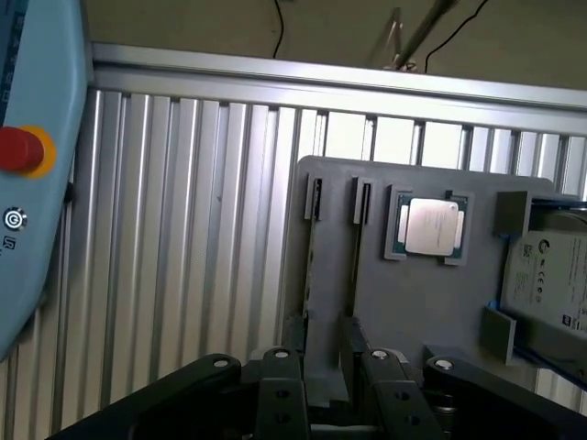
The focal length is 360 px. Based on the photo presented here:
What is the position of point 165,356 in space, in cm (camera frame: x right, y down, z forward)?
(-10.7, 11.1, 30.1)

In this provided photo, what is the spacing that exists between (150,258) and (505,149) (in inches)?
12.08

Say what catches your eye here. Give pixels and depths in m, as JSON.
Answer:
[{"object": "processor", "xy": [429, 226], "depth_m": 0.275}, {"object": "slatted worktop", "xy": [183, 238], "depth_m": 0.299}, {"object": "ram", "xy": [311, 275], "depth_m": 0.291}, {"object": "grey holder", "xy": [431, 302], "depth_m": 0.291}]

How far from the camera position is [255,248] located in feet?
0.982

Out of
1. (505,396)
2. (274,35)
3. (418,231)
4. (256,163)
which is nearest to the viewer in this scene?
(505,396)

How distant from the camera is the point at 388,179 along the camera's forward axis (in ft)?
0.942

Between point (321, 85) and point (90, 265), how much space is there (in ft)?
0.798

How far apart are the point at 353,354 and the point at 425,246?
0.182 m

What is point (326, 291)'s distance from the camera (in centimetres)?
29.1

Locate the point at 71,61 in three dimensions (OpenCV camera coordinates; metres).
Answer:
(-0.153, -0.113, 0.247)

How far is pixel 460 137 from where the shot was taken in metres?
0.295

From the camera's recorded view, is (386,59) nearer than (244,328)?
No

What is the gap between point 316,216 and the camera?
10.67 inches

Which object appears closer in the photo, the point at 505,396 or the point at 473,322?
the point at 505,396

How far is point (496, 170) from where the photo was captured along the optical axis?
295mm

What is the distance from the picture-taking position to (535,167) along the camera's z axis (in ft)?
0.969

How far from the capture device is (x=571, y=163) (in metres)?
0.296

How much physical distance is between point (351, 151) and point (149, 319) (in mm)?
218
